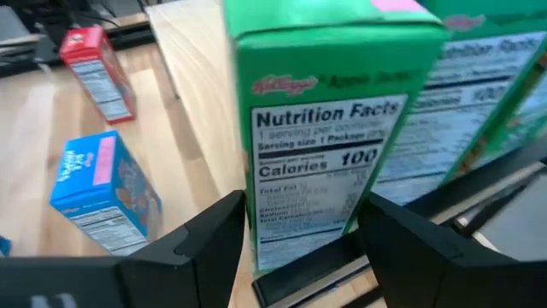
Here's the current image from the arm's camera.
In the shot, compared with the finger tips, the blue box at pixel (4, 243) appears lower.
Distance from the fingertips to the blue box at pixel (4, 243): 37.6 centimeters.
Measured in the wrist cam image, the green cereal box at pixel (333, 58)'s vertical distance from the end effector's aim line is 5.4 centimeters up.
